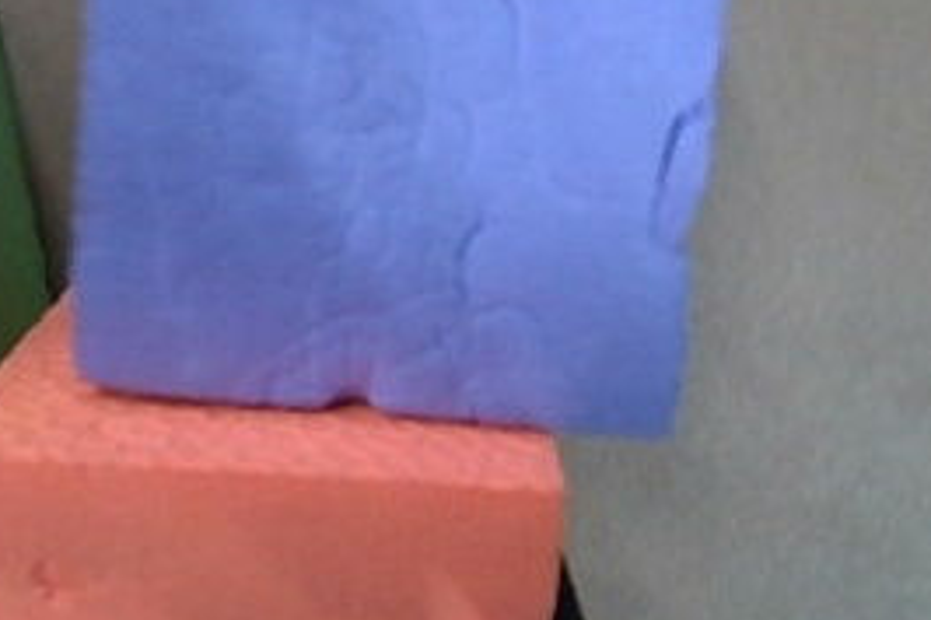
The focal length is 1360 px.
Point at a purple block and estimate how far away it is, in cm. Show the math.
Pixel: (404, 47)
Edges: (87, 81), (711, 133)
Span in the image = √((711 − 87)² + (133 − 81)²) = 626 px
Physical span ≈ 5.5 cm
Distance from the camera = focal length × physical span ÷ span in the image = 1360 × 5.5 ÷ 626 = 11.9 cm
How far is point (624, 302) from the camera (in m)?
0.122
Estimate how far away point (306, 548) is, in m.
0.122
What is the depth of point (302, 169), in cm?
12.1
